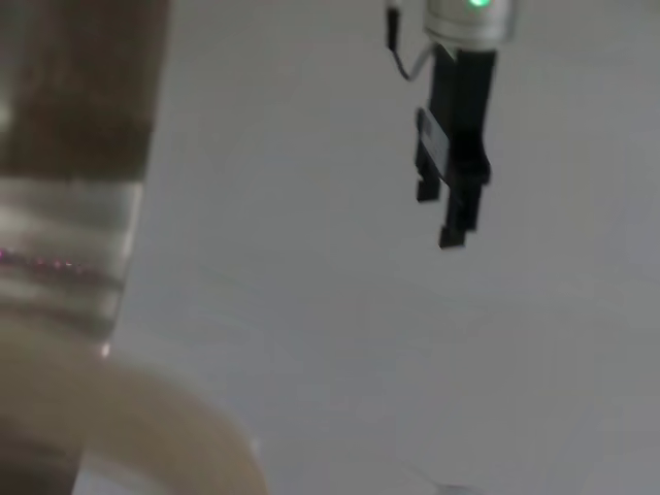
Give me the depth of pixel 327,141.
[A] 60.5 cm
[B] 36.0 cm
A
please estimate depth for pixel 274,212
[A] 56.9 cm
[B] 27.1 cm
A
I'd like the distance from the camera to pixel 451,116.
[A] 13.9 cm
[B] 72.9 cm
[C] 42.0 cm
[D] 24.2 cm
C
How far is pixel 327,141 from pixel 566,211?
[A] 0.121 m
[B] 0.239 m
B
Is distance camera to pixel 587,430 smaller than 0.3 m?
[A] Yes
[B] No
B
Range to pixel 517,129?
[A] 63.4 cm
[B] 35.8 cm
A
